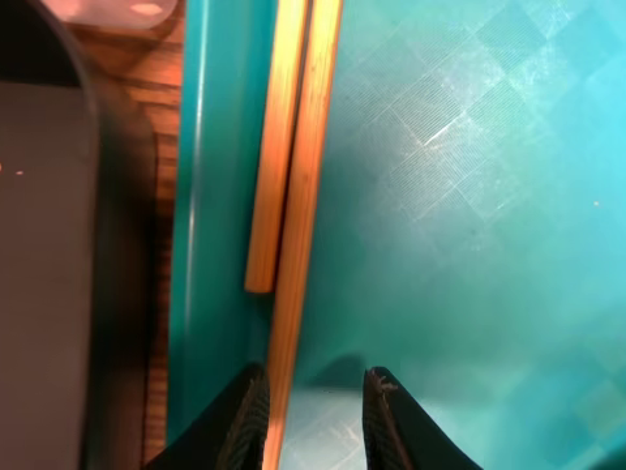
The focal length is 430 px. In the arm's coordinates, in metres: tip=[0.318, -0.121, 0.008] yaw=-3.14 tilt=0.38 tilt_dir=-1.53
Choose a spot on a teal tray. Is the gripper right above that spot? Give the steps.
Teal tray: at (521, 276)
Going straight down, the gripper lands at: (315, 364)
Gap right in the picture ≈ 0.051 m
Gap up in the picture ≈ 0.023 m
Picture right, in the arm's axes = (cos(yaw), sin(yaw)) = (cos(-3.14), sin(-3.14)) = (-1.000, -0.002)
Picture up, in the arm's axes = (-sin(yaw), cos(yaw)) = (0.002, -1.000)
Move = gap right × picture right + gap up × picture up = 0.051 × (-1.000, -0.002) + 0.023 × (0.002, -1.000) = (-0.051, -0.023) m
Goal = tip + move = (0.318, -0.121) + (-0.051, -0.023) = (0.267, -0.144) m
Length of the move = √((-0.051)² + (-0.023)²) = 0.056 m
Lined up (within 0.02 m)? 0.056 ≥ 0.02, so no
